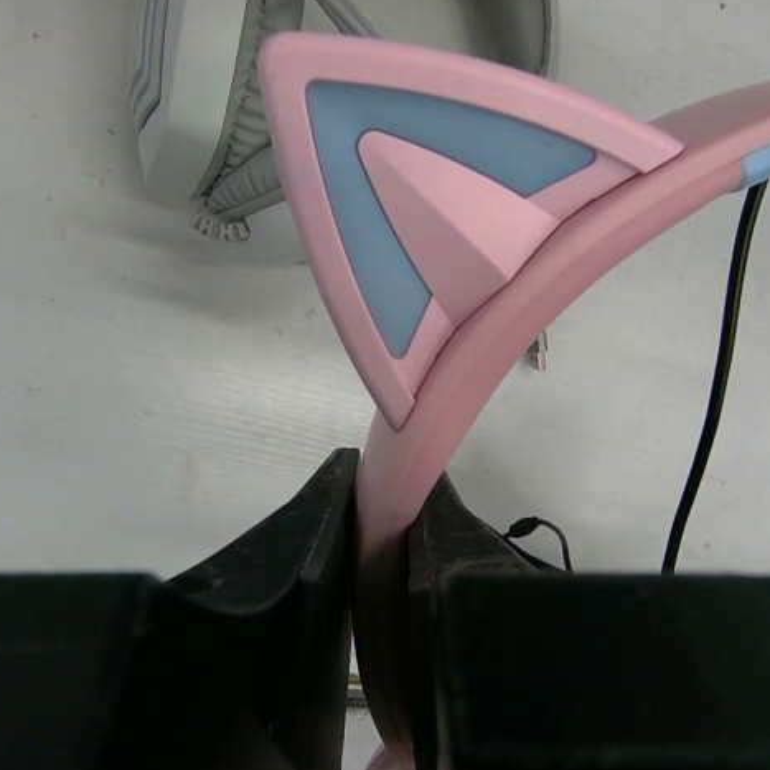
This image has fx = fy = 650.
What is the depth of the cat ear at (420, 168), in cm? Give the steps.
Actual span ~ 3.9 cm
Endpoints: (288, 35), (519, 268)
Span in the image = sqrt((519 - 288)**2 + (268 - 35)**2) = 328 px
Distance = focal length * actual span / span in the image = 650 * 3.9 / 328 = 7.7 cm
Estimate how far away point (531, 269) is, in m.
0.085
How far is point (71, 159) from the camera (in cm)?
29.9
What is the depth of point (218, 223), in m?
0.256
